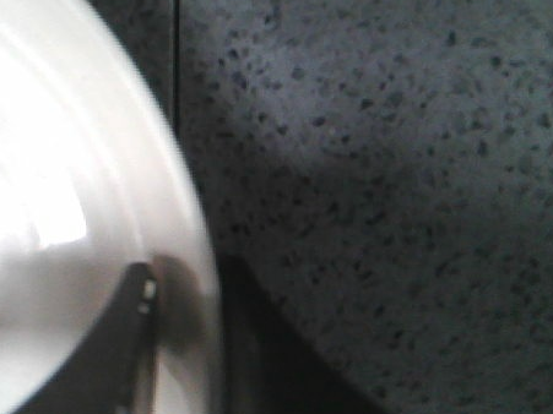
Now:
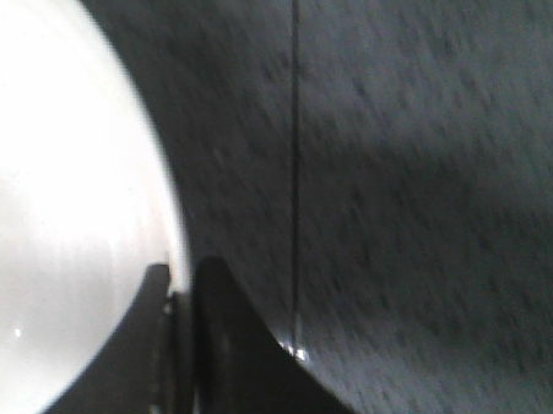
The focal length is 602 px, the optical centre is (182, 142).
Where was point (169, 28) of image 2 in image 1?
out of view
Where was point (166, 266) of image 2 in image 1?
on the gripper
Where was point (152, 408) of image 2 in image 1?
on the gripper
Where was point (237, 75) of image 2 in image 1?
out of view
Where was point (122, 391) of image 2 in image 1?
on the gripper
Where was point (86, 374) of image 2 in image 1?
on the gripper
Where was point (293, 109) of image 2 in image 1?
out of view
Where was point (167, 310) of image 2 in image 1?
on the gripper
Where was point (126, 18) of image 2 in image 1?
out of view
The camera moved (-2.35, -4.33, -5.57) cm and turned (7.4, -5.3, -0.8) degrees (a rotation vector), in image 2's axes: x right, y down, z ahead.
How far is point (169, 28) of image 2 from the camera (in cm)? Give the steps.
In image 1: out of view, so can't triangulate
Depth by eye ≈ 19.9 cm
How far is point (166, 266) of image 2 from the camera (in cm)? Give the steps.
In image 1: it moves with the camera, so can't triangulate
Depth by eye ≈ 11.2 cm
